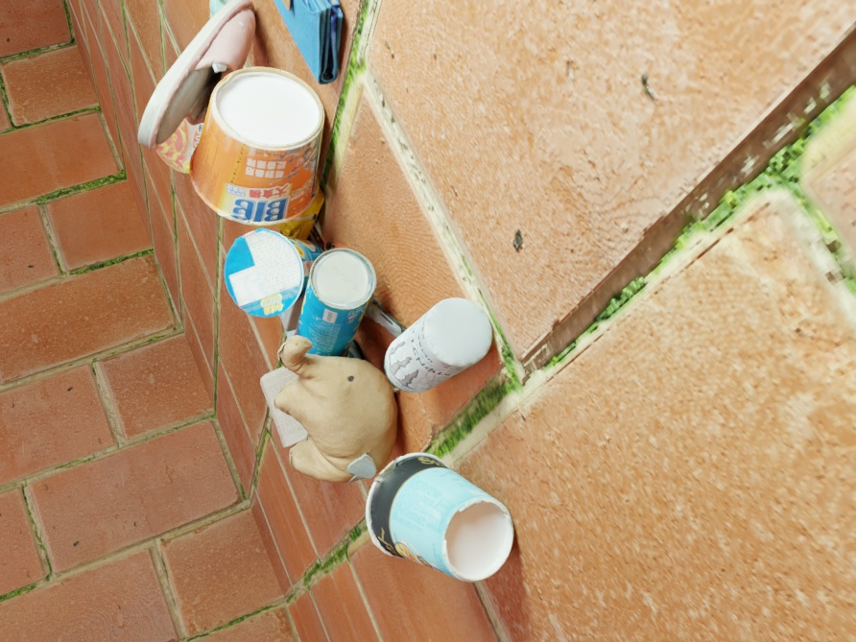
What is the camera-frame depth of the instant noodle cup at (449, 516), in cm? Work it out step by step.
Opposite edges: (369, 490), (514, 541)
Actual span across the line of sight ≈ 14.7 cm
Span in pixels = √((514 − 369)² + (541 − 490)²) = 154 px
Focal length ≈ 880 px
Distance from the camera = focal length × actual span ÷ span in pixels = 880 × 14.7 ÷ 154 = 84.0 cm
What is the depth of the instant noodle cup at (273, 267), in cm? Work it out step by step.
Opposite edges: (282, 234), (244, 312)
Actual span across the line of sight ≈ 10.0 cm
Span in pixels = √((282 − 244)² + (312 − 234)²) = 87 px
Distance from the camera = focal length × actual span ÷ span in pixels = 880 × 10.0 ÷ 87 = 101.1 cm
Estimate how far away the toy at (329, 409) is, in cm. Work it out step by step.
Opposite edges: (308, 340), (308, 476)
Actual span across the line of sight ≈ 15.6 cm
Span in pixels = 476 − 340 = 136 px
Distance from the camera = focal length × actual span ÷ span in pixels = 880 × 15.6 ÷ 136 = 100.9 cm
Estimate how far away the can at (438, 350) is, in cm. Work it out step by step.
Opposite edges: (391, 383), (485, 312)
Actual span across the line of sight ≈ 10.4 cm
Span in pixels = √((485 − 391)² + (383 − 312)²) = 118 px
Distance from the camera = focal length × actual span ÷ span in pixels = 880 × 10.4 ÷ 118 = 77.6 cm
